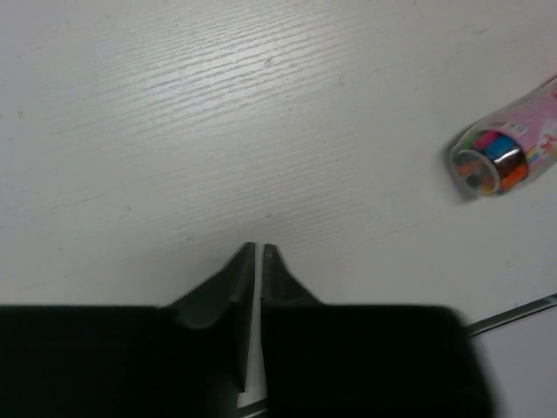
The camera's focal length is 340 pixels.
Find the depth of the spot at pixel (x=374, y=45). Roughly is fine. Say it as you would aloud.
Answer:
Twenty-two centimetres
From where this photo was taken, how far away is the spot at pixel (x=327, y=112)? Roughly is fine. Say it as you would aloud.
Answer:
Twenty-two centimetres
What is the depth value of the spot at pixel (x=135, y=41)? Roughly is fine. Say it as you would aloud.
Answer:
Twenty centimetres
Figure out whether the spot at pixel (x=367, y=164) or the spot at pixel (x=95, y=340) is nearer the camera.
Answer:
The spot at pixel (x=95, y=340)
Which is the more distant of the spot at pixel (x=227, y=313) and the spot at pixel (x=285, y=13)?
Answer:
The spot at pixel (x=285, y=13)
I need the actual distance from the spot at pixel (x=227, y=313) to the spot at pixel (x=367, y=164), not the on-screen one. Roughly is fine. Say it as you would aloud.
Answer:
Eighteen centimetres
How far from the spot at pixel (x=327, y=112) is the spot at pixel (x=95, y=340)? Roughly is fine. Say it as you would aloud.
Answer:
Twenty-one centimetres
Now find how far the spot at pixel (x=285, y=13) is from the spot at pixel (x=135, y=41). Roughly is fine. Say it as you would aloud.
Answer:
Nine centimetres
